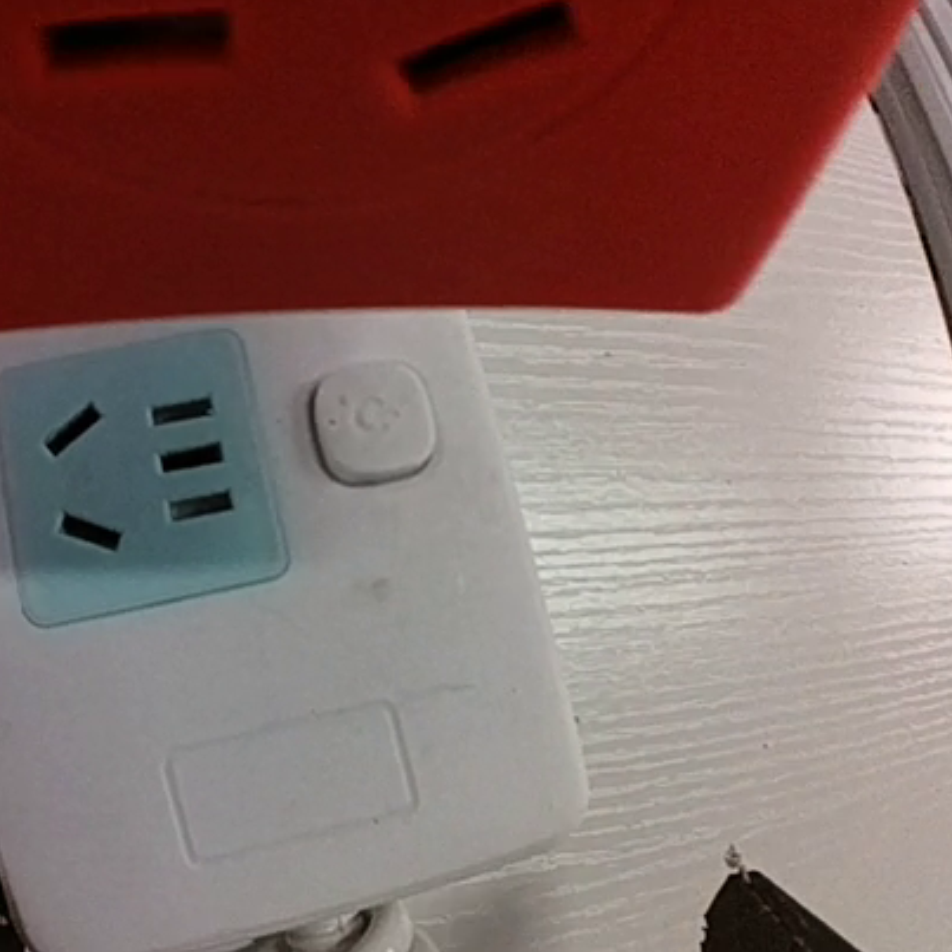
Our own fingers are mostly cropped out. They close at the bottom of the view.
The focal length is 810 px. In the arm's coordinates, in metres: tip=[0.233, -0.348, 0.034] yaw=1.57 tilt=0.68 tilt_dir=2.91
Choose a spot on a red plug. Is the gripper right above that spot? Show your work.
Red plug: at (320, 135)
Going straight down, the gripper lands at: (350, 915)
Offset right in the image ≈ -0.015 m
Offset up in the image ≈ 0.055 m
Image right, in the arm's axes = (cos(yaw), sin(yaw)) = (cos(1.57), sin(1.57)) = (0.001, 1.000)
Image up, in the arm's axes = (-sin(yaw), cos(yaw)) = (-1.000, 0.001)
Move = offset right × image right + offset up × image up = -0.015 × (0.001, 1.000) + 0.055 × (-1.000, 0.001) = (-0.055, -0.015) m
Goal = tip + move = (0.233, -0.348) + (-0.055, -0.015) = (0.178, -0.363) m
Distance to move = √((-0.055)² + (-0.015)²) = 0.057 m
Lined up (within 0.02 m)? 0.057 ≥ 0.02, so no
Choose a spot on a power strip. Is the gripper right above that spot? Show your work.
Power strip: at (272, 750)
Going straight down, the gripper lands at: (350, 915)
Offset right in the image ≈ -0.012 m
Offset up in the image ≈ 0.025 m
Image right, in the arm's axes = (cos(yaw), sin(yaw)) = (cos(1.57), sin(1.57)) = (0.001, 1.000)
Image up, in the arm's axes = (-sin(yaw), cos(yaw)) = (-1.000, 0.001)
Move = offset right × image right + offset up × image up = -0.012 × (0.001, 1.000) + 0.025 × (-1.000, 0.001) = (-0.025, -0.012) m
Goal = tip + move = (0.233, -0.348) + (-0.025, -0.012) = (0.208, -0.360) m
Distance to move = √((-0.025)² + (-0.012)²) = 0.028 m
Lined up (within 0.02 m)? 0.028 ≥ 0.02, so no
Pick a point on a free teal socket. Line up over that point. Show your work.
Free teal socket: at (138, 471)
Going straight down, the gripper lands at: (350, 915)
Offset right in the image ≈ -0.029 m
Offset up in the image ≈ 0.058 m
Image right, in the arm's axes = (cos(yaw), sin(yaw)) = (cos(1.57), sin(1.57)) = (0.001, 1.000)
Image up, in the arm's axes = (-sin(yaw), cos(yaw)) = (-1.000, 0.001)
Move = offset right × image right + offset up × image up = -0.029 × (0.001, 1.000) + 0.058 × (-1.000, 0.001) = (-0.058, -0.029) m
Goal = tip + move = (0.233, -0.348) + (-0.058, -0.029) = (0.175, -0.377) m
Distance to move = √((-0.058)² + (-0.029)²) = 0.065 m
Lined up to begin with (within 0.02 m)? 0.065 ≥ 0.02, so no
